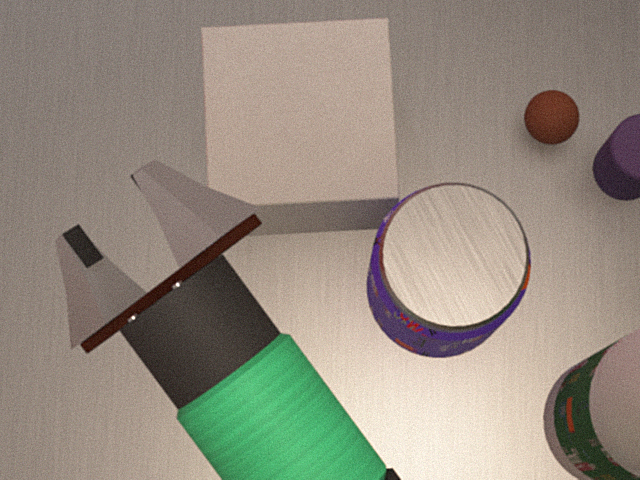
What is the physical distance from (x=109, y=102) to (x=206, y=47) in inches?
4.34

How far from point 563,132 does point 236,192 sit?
0.20 meters

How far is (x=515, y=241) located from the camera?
758mm

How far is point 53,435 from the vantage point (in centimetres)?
85.6

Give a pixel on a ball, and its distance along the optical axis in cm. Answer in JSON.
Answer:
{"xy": [551, 117], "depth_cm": 85.7}

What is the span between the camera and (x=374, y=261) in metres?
0.78

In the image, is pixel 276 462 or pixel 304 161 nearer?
pixel 276 462

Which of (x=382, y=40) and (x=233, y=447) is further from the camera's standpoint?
(x=382, y=40)

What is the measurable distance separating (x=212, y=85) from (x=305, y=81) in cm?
5.0

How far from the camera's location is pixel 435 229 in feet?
2.49

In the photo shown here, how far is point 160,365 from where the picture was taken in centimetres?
64.9

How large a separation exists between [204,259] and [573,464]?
11.04 inches

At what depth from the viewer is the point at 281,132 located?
31.37 inches

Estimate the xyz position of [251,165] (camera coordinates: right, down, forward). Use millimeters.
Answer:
(-37, -40, 793)

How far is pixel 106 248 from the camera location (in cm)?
87.5

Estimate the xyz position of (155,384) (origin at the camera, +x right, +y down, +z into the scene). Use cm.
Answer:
(-9.6, 8.4, 86.1)

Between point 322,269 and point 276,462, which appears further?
point 322,269

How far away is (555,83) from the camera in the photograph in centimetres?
89.3
